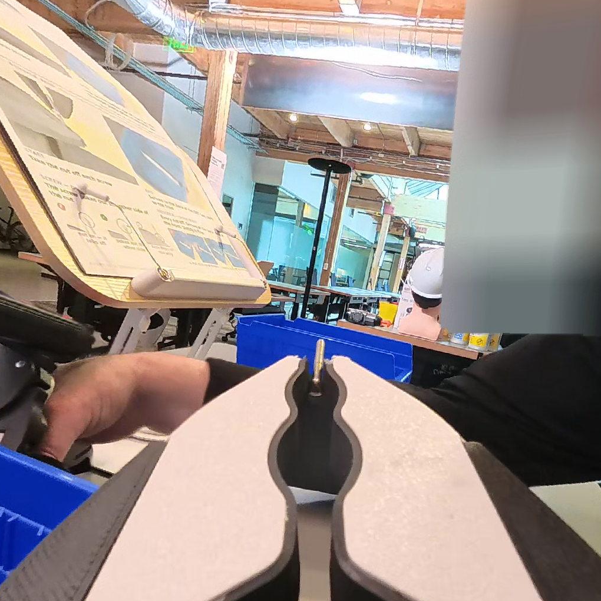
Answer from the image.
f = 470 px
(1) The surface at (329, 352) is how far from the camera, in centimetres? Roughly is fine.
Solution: ~77 cm
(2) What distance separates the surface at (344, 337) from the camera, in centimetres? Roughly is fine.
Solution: ~96 cm
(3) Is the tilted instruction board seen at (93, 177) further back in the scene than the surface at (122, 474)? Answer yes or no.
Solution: yes
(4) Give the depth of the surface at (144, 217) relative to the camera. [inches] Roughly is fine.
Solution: ~19 in
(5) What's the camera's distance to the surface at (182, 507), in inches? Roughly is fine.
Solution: ~3 in
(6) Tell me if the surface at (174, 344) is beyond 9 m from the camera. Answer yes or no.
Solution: no
